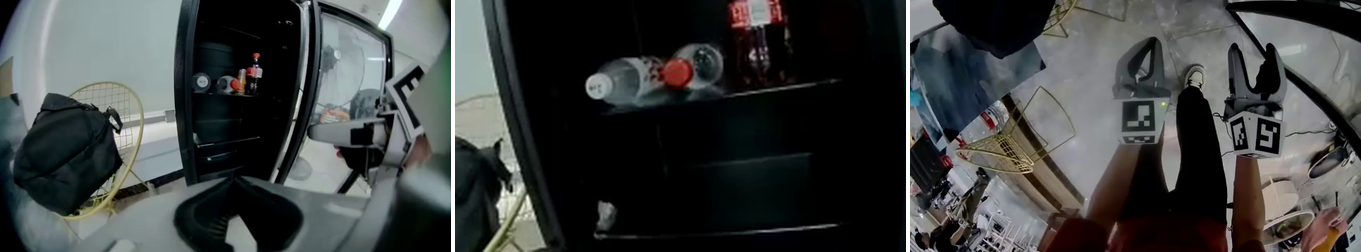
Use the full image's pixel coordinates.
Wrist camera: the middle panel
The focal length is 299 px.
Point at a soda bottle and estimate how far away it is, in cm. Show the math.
Position in the image: (747, 38)
Edges: (732, 20), (785, 15)
Span in pixels = sqrt((785 - 732)^2 + (20 - 15)^2) = 53 px
Actual span ≈ 6.2 cm
Depth = focal length * actual span / span in pixels = 299 * 6.2 / 53 = 35.0 cm
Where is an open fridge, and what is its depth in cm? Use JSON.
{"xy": [710, 187], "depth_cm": 56.1}
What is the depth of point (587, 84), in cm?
36.1
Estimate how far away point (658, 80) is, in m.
0.451
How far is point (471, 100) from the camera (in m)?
0.734
